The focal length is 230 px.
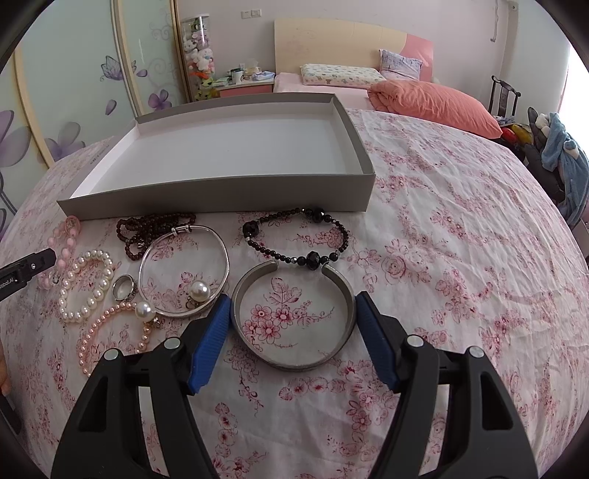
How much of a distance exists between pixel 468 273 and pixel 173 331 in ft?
0.668

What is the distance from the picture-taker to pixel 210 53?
136.4cm

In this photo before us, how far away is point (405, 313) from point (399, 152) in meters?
0.191

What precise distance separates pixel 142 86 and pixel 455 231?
1826 millimetres

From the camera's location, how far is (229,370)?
0.100 m

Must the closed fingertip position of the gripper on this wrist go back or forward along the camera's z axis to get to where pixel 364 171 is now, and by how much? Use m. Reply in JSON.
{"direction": "forward", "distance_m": 0.031}

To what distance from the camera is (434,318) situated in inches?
4.47

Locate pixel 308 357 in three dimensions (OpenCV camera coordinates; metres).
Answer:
(0.007, 0.061, 0.106)

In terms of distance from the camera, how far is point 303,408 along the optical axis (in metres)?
0.088

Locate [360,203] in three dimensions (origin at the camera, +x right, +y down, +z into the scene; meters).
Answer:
(0.049, -0.026, 0.160)

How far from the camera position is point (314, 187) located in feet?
0.485

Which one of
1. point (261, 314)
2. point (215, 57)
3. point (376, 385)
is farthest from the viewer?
point (215, 57)

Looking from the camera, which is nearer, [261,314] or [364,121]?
[261,314]

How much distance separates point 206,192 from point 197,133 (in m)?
0.170

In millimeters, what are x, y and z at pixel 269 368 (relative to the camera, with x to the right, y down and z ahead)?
(-12, 66, 102)

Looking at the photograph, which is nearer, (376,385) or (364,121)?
(376,385)

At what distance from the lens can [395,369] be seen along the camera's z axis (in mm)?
60

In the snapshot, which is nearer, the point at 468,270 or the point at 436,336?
the point at 436,336

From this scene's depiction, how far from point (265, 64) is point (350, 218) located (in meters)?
2.144

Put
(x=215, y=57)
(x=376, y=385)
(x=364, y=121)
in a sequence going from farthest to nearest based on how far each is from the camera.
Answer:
(x=215, y=57), (x=364, y=121), (x=376, y=385)

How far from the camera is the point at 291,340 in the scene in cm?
11.2

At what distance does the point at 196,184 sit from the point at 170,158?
130 mm

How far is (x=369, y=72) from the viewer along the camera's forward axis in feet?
4.621

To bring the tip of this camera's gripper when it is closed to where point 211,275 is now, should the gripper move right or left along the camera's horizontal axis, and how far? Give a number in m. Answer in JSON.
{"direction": "left", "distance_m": 0.054}

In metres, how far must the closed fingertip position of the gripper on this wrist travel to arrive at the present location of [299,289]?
0.007

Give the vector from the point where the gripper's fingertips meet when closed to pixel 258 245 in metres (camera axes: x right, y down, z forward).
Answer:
(-0.024, -0.032, 0.015)

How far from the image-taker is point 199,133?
26.4 cm
